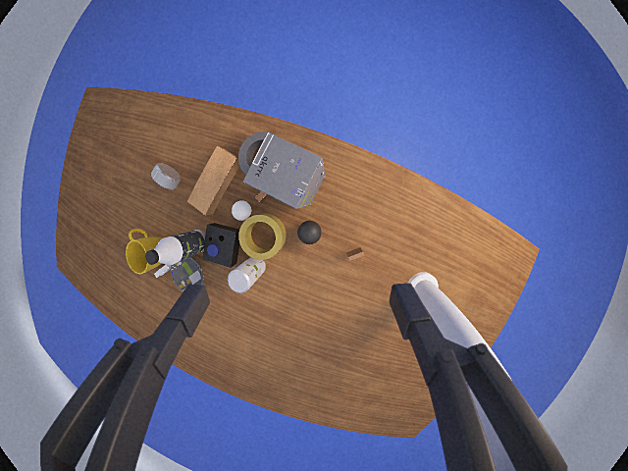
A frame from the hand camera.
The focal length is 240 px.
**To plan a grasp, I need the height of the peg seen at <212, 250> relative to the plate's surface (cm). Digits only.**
1

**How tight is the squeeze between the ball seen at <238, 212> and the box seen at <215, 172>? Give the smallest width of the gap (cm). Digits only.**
5

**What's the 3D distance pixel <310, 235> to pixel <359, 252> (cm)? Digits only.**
12

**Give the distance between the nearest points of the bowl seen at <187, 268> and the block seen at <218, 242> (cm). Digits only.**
3

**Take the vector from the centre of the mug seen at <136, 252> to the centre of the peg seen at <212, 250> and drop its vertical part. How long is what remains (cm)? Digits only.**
23

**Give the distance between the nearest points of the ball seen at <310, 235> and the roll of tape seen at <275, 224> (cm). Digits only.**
3

